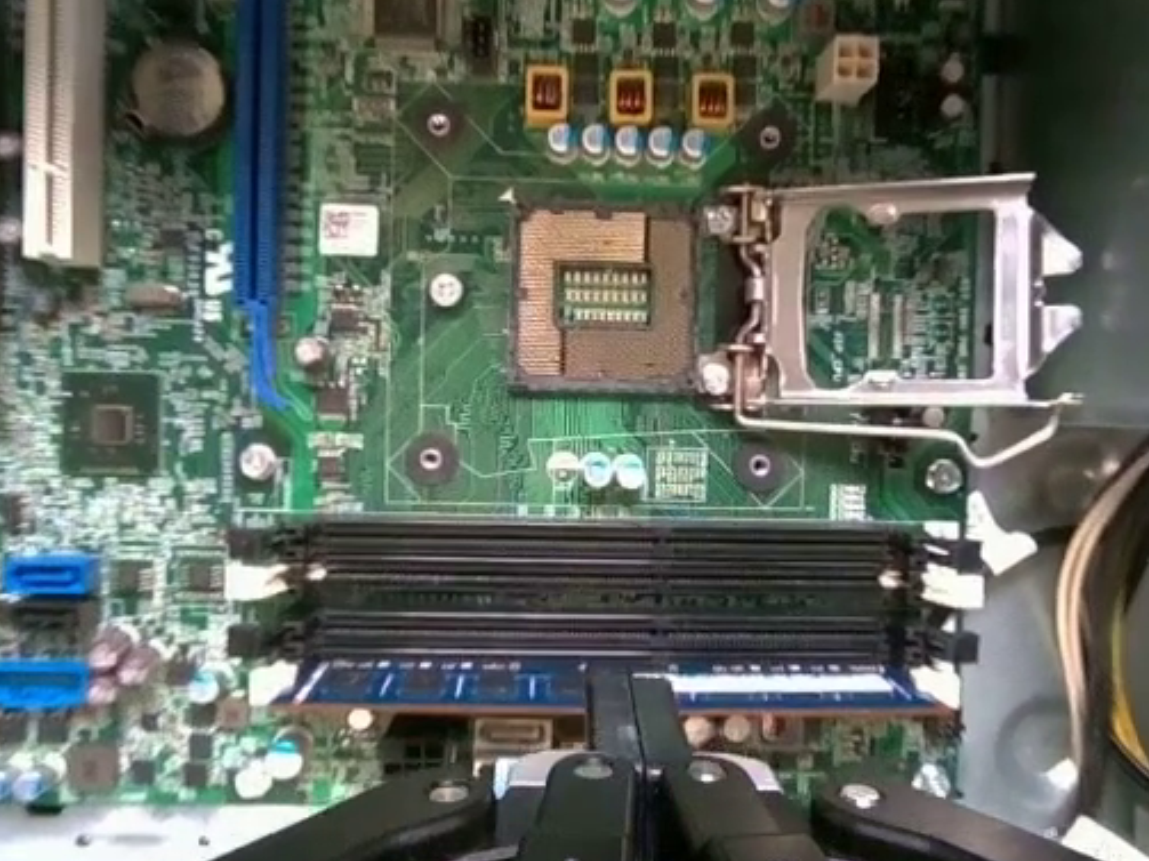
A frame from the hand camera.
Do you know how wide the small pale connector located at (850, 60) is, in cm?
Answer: 1.3 cm
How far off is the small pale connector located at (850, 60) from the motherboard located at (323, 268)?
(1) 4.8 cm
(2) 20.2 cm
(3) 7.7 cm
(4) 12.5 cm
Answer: 4
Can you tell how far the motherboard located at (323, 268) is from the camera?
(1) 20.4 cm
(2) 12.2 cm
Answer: 1
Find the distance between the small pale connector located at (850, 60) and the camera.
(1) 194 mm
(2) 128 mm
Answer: 1
